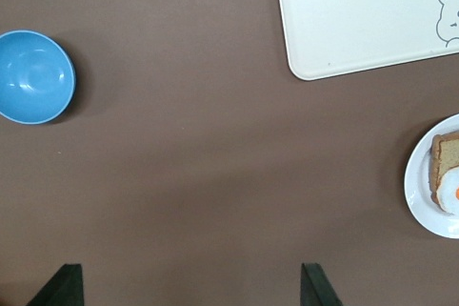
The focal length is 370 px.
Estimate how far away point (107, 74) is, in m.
0.584
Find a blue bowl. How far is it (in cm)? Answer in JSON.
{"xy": [26, 72], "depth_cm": 56.6}
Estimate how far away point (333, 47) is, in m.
0.587
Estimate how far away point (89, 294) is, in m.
0.655
